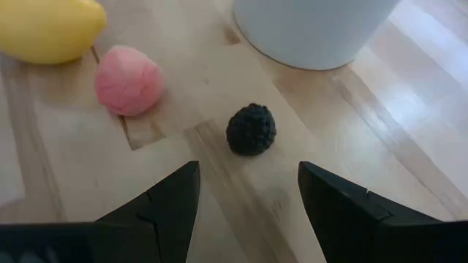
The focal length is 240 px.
> To get the pink berry located at (129, 80) over to the white plant pot located at (314, 29), would it have to go right or left in the image?
right
> Locate the yellow lemon first; is the dark round berry located at (251, 129) on its left or right side in the image?
right
> Is the dark round berry located at (251, 129) too wide relative to a 5 centimetres gripper opening?
no
> The dark round berry located at (251, 129) won't move. To reach it, does the yellow lemon go up or down in the image?
down
> To place the dark round berry located at (251, 129) at the white plant pot located at (314, 29), would a person move it down or up in the picture?
up
